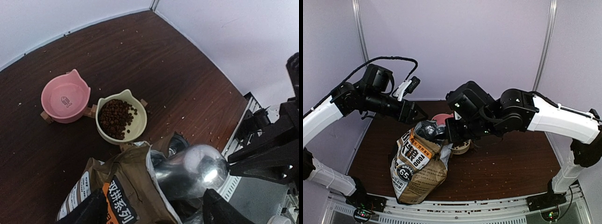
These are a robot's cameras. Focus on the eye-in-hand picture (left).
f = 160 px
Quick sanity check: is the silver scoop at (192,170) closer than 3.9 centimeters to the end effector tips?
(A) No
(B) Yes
A
